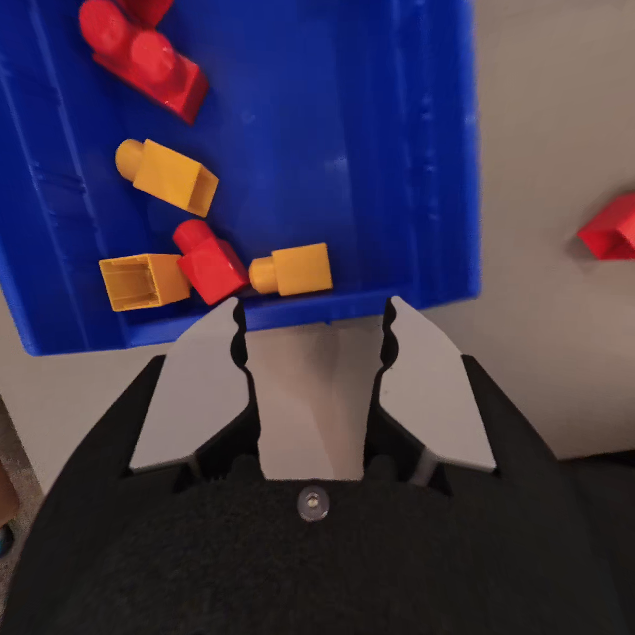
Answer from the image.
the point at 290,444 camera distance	25.0 centimeters
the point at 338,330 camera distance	22.9 centimeters
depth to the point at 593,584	4.3 centimeters
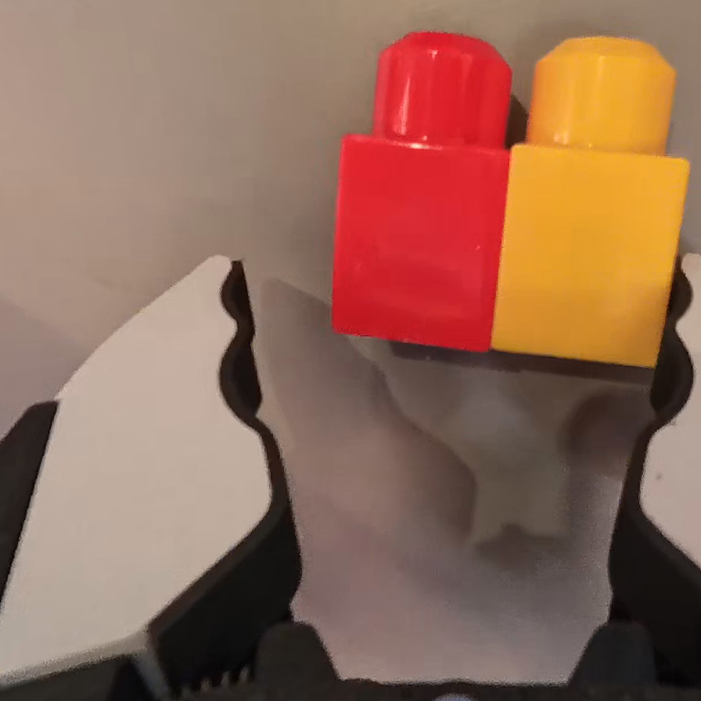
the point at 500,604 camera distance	16.5 centimeters
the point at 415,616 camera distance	17.4 centimeters
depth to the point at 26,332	18.5 centimeters
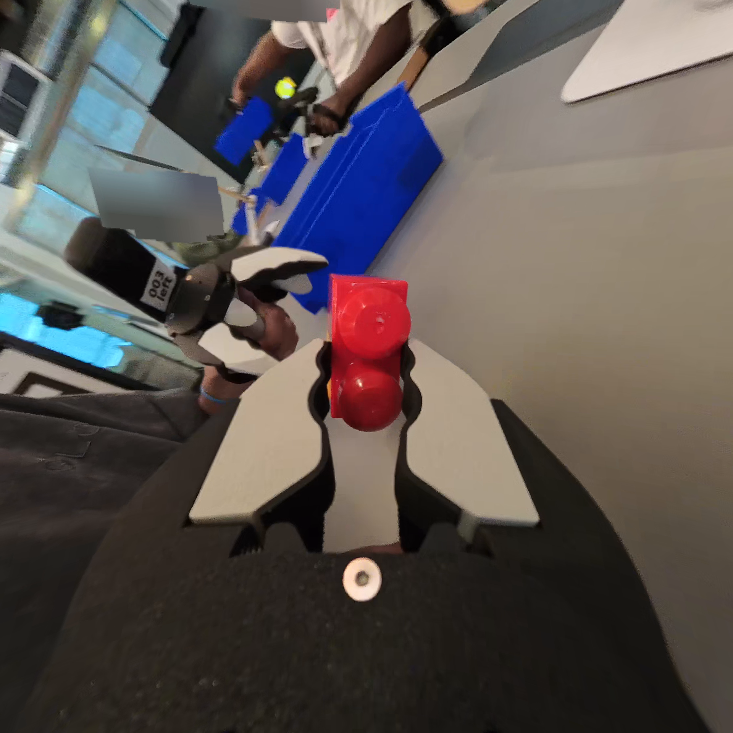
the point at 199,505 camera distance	6.4 centimeters
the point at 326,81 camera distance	311.6 centimeters
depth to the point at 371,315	11.0 centimeters
